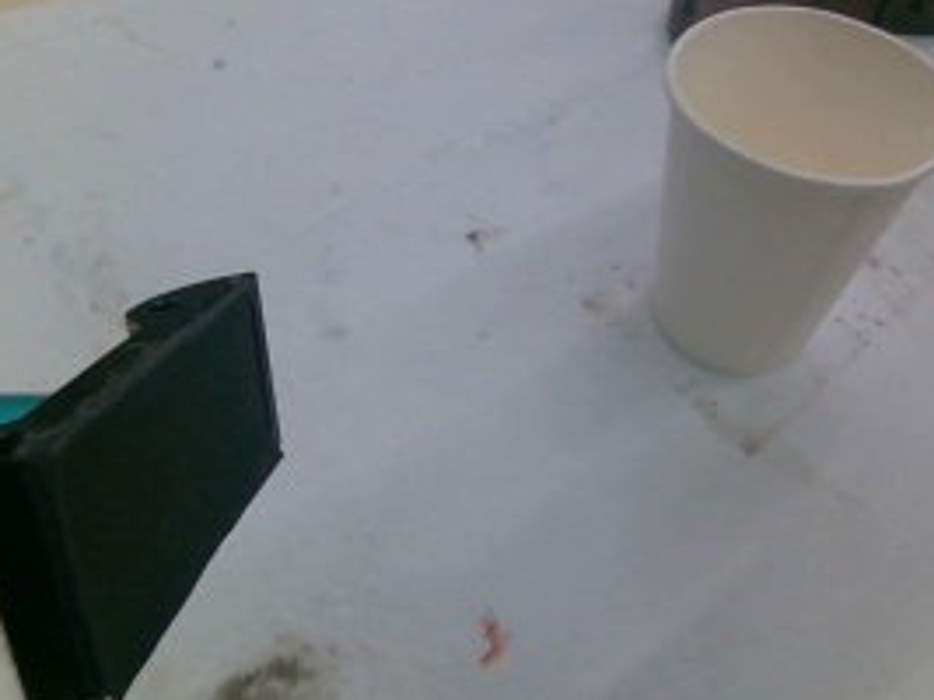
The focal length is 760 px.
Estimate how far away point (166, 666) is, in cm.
17.7
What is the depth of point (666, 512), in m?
0.211
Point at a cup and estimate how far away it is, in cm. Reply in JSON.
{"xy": [795, 187], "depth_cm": 17.1}
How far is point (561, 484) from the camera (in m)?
0.214
